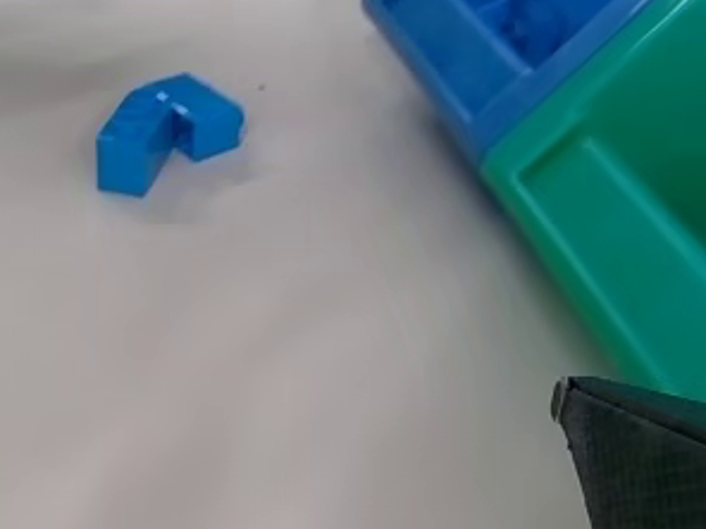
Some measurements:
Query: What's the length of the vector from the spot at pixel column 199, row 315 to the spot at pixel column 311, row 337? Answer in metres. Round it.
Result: ~0.03 metres
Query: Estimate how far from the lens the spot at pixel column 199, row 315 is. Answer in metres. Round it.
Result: It's roughly 0.25 metres from the lens.
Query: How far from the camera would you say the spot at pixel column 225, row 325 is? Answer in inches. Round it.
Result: 10 inches, roughly.
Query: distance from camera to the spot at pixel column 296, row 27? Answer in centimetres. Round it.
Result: Estimated at 40 centimetres.
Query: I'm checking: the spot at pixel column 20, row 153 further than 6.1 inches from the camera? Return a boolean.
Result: True
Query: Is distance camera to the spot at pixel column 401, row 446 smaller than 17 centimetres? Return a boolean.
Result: False
